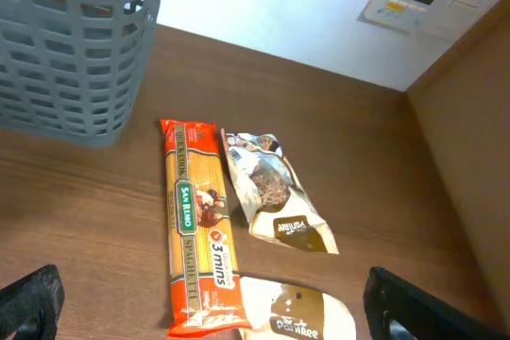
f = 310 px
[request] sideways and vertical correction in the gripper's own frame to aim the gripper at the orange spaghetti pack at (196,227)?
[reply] The alignment correction needed for the orange spaghetti pack at (196,227) in the end effector's frame is 2.4 cm left and 15.9 cm down.
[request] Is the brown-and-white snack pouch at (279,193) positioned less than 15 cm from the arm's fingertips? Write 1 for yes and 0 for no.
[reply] 0
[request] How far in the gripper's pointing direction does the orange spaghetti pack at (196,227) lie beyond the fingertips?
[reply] The orange spaghetti pack at (196,227) lies ahead of the gripper tips, along the gripper axis, by 25.5 cm.
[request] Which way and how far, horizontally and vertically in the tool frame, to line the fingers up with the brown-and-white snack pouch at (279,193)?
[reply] To center the brown-and-white snack pouch at (279,193) on the tool axis, the gripper moves 9.2 cm right and 14.7 cm down.
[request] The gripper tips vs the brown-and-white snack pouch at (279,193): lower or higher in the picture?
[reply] The gripper tips are lower in the picture.
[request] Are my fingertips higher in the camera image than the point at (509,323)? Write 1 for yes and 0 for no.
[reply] 1.
